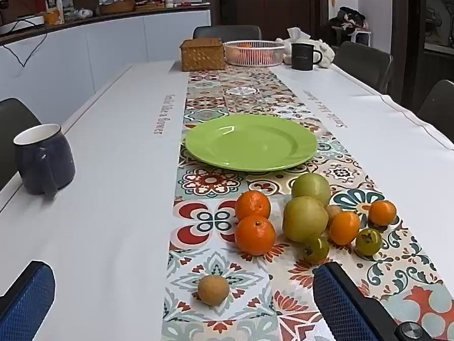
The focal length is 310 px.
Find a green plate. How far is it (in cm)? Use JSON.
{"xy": [239, 142], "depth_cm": 52.9}
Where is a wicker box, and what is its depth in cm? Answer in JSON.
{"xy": [200, 52], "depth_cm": 106.5}
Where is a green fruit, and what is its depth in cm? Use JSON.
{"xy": [304, 216], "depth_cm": 29.3}
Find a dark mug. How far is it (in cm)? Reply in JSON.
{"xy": [44, 158], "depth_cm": 39.5}
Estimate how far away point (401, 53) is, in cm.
162.4
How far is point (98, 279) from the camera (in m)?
0.295
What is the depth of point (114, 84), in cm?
102.5
